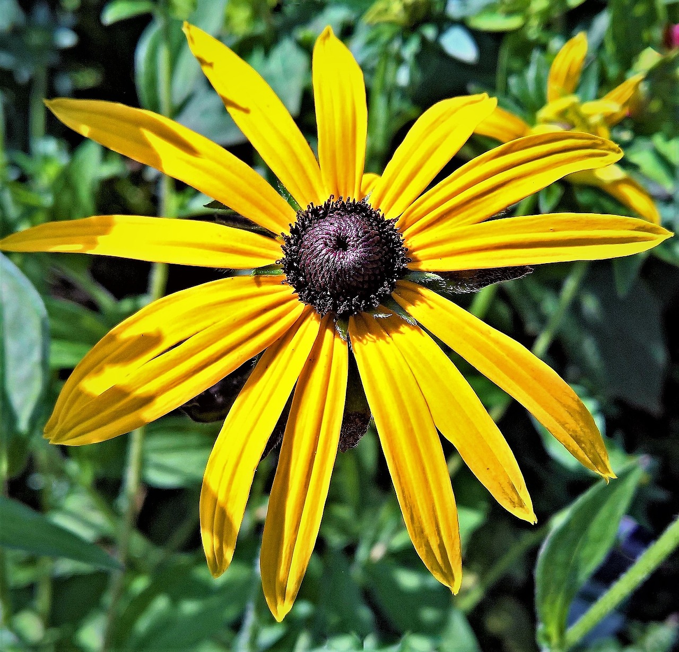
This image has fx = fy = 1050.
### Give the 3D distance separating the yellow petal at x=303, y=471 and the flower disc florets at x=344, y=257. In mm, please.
Close to 32 mm.

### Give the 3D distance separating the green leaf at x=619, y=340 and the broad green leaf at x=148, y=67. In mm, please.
Close to 104 mm.

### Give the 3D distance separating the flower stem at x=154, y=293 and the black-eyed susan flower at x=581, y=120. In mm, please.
Close to 81 mm.

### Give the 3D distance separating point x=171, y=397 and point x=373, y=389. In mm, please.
Close to 28 mm.

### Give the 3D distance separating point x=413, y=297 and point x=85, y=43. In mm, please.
Close to 122 mm.

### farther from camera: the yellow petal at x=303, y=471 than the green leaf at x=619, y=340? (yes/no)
No

